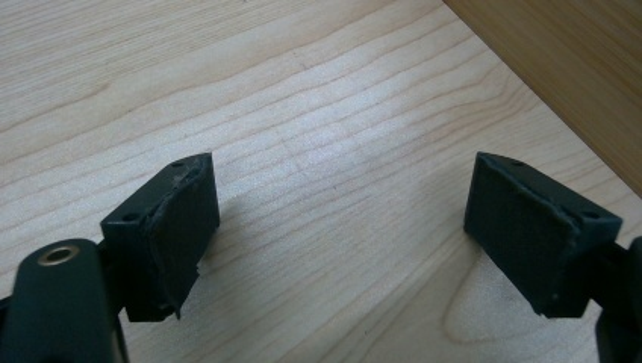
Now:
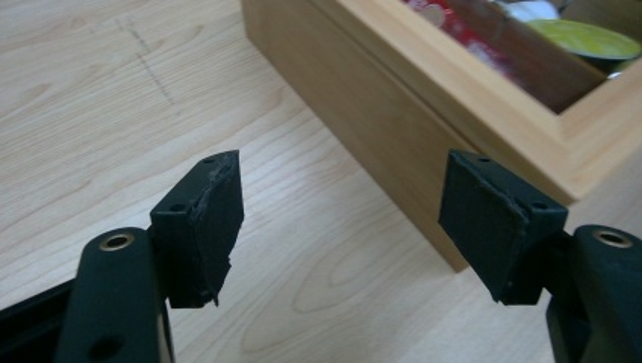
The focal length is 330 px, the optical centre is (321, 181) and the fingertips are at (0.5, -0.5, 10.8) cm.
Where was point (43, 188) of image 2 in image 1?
[38, 89]
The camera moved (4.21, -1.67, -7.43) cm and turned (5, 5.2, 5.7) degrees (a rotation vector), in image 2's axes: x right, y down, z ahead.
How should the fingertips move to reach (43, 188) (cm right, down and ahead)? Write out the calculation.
In image 1: (38, 89)
Lens distortion: small
With the camera's turn undone = (38, 89) rotated by (-5, -5.2, -5.7) degrees = (-20, 144)
Disparity in x = -20 - 43 = -63 px
Pixels from centre = -20 - 321 = -341 px
Depth = (focal length * move right - pixels from centre * move ahead) / disparity = (330 * 4.21 - (-341) * (-7.43)) / (-63) = (1389.3 - 2533.63) / (-63) = -1144.33 / (-63) = 18.2 cm
Right of the camera ~ -15.5 cm
Down from the camera ~ 0.4 cm
Offset = (right, down, depth) - fingertips = (-15.5, 0.4, 18.2) - (0.5, -0.5, 10.8) = (-16.0, 0.9, 7.4) cm
Between the fingers? no
